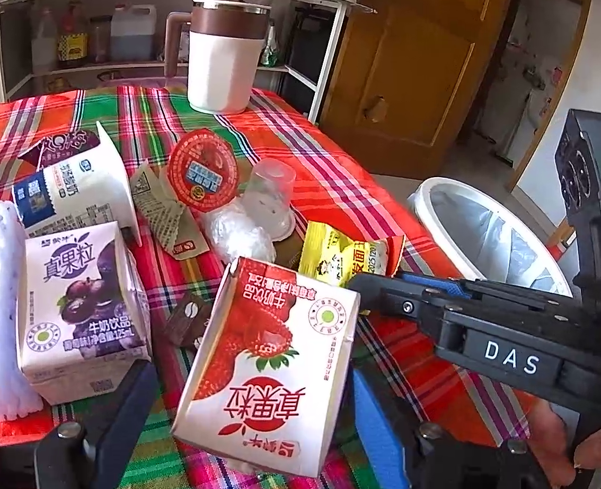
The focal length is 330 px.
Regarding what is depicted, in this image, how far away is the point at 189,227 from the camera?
0.609 feet

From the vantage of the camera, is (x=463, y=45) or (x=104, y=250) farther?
(x=463, y=45)

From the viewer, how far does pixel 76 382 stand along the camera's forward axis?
0.304ft

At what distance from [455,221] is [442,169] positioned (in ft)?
5.622

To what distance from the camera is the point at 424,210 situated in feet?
0.977

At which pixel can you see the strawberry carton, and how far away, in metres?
(268, 368), 0.101 metres

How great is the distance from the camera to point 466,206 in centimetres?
40.3

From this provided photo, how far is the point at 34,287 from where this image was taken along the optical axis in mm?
98

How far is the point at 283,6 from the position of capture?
1090mm

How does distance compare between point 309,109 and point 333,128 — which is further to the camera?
point 333,128

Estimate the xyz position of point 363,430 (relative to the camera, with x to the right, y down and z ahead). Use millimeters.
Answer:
(22, 59, 92)

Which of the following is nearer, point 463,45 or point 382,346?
point 382,346

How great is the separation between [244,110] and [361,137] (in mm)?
1070

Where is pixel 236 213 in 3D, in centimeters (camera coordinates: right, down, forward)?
(-3.5, -1.7, 17.6)

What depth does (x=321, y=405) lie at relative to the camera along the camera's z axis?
0.098m

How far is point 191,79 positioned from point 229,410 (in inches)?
13.70

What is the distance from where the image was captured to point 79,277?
111 millimetres

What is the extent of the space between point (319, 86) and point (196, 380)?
1.060 m
